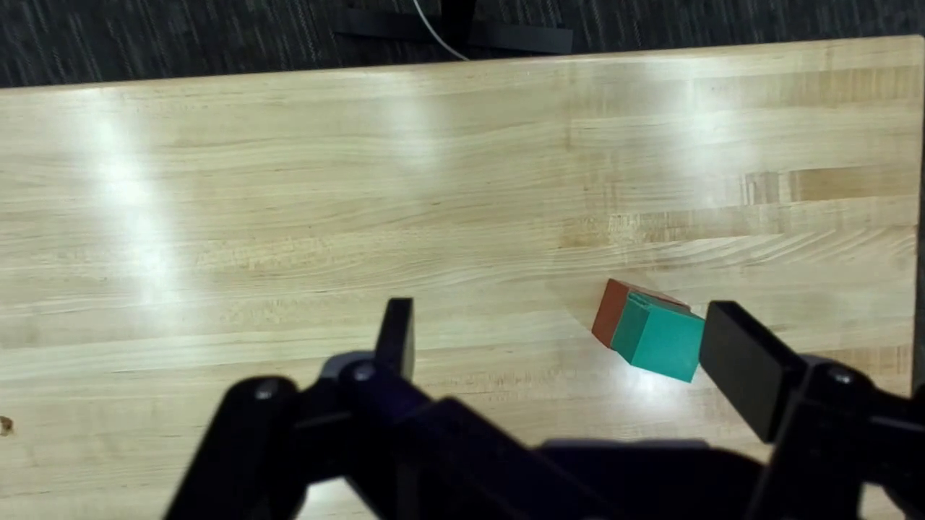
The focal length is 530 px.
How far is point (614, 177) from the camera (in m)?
0.445
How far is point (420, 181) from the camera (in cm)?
44.3
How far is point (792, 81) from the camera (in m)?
0.447
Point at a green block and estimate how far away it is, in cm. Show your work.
Location: (660, 331)
Opposite edges: (649, 369), (670, 303)
Size in the image = √((670 − 649)² + (369 − 303)²) = 69 px
Actual size ≈ 4.8 cm
Depth = focal length × actual size ÷ size in the image = 530 × 4.8 ÷ 69 = 36.9 cm
